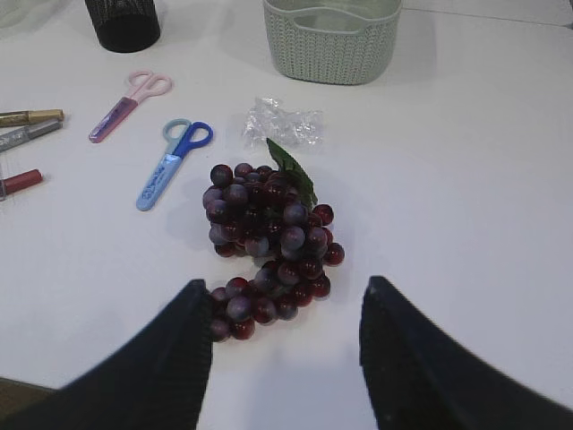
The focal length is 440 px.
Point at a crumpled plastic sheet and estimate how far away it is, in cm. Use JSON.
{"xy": [284, 123], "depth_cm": 48.9}
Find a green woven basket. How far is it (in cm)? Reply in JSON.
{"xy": [332, 35], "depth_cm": 46.1}
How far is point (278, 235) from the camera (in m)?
0.34
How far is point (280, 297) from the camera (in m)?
0.34
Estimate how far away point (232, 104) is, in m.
0.51
